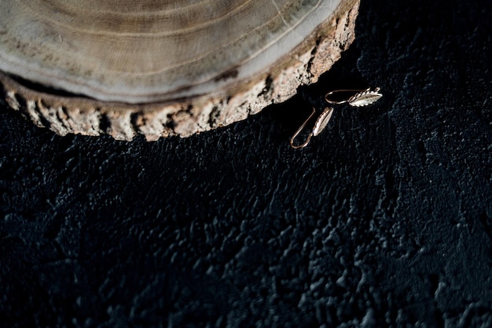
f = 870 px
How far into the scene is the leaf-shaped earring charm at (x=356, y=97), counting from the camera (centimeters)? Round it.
33
